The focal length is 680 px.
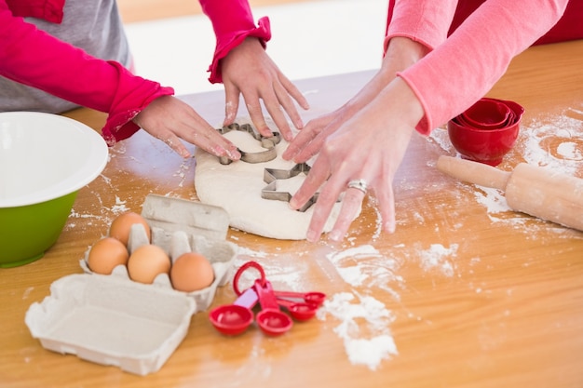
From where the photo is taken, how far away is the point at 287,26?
169 inches

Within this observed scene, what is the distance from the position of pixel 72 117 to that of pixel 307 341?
945 millimetres

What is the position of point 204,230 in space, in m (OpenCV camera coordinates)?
(-0.14, 0.06, 1.11)

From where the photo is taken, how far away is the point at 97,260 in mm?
1005

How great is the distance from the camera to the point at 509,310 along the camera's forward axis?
3.26 ft

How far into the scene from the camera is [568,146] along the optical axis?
1.42 meters

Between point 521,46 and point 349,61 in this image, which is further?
point 349,61

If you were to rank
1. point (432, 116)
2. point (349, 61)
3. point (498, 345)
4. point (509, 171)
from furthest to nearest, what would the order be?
point (349, 61), point (509, 171), point (432, 116), point (498, 345)

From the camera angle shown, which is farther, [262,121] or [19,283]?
[262,121]

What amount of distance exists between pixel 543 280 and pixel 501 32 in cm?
43

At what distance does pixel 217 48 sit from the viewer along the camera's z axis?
1516 millimetres

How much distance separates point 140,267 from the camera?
98 centimetres

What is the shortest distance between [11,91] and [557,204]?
1.18 meters

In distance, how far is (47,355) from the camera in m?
0.93

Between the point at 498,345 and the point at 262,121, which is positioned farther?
the point at 262,121

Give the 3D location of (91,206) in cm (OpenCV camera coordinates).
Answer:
(-38, 2, 129)

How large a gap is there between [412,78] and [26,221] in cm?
65

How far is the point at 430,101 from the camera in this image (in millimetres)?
1085

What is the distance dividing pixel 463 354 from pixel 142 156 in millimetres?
827

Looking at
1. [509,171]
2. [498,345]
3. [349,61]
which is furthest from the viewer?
[349,61]

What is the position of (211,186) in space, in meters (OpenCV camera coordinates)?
(-0.15, -0.01, 1.28)

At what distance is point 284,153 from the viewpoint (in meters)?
1.34

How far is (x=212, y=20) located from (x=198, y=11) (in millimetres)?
2980
